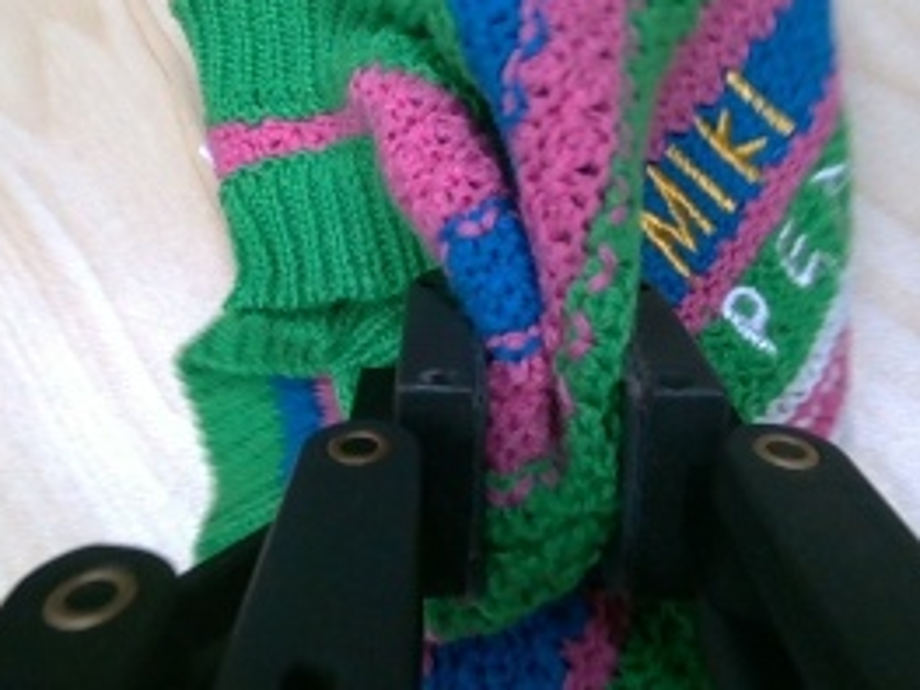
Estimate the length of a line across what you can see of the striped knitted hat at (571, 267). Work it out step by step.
Physical size ~ 9.0 cm
Endpoints: (239, 267), (841, 267)
Size in the image = 841 - 239 = 602 px
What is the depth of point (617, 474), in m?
0.079
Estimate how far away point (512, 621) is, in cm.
8.5
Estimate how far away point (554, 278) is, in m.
0.083
